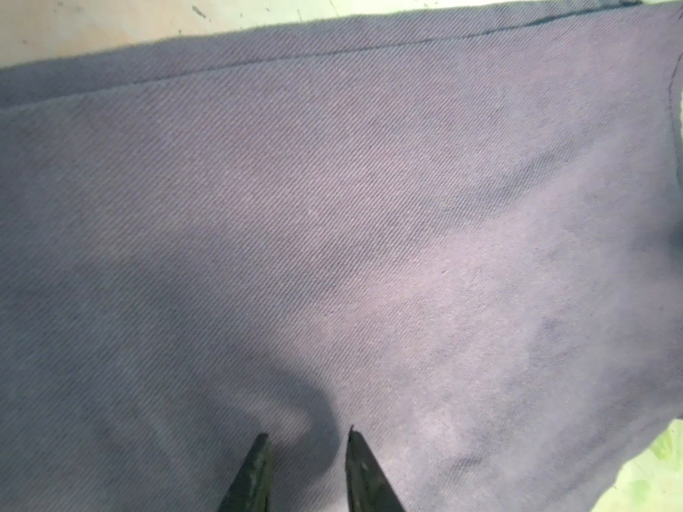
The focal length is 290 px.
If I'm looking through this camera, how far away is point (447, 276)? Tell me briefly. In camera coordinates, point (447, 276) has a depth of 0.123 m.
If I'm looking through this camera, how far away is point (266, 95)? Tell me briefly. In camera coordinates, point (266, 95) has a depth of 0.096 m.
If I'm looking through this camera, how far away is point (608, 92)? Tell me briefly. In camera coordinates, point (608, 92) has a depth of 0.169 m.
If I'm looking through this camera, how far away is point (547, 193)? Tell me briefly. In camera coordinates, point (547, 193) has a depth of 0.148 m.
